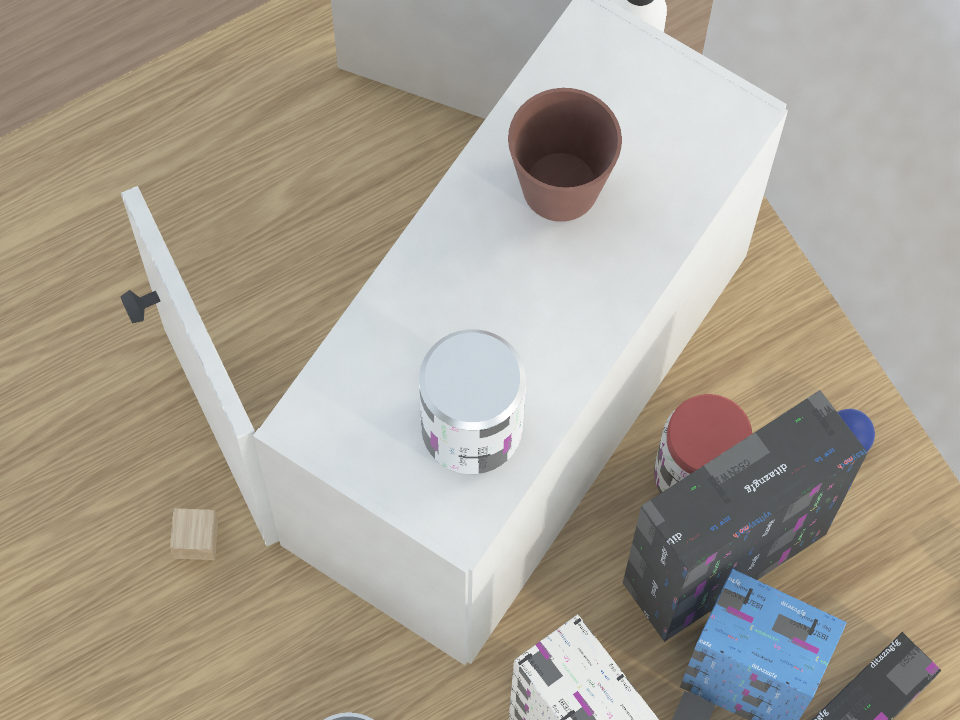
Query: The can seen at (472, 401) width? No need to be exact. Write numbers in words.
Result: seven centimetres
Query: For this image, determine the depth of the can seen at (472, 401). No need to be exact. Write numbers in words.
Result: one hundred sixty-seven centimetres
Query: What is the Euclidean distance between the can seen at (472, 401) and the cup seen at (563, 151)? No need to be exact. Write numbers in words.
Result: twenty-seven centimetres
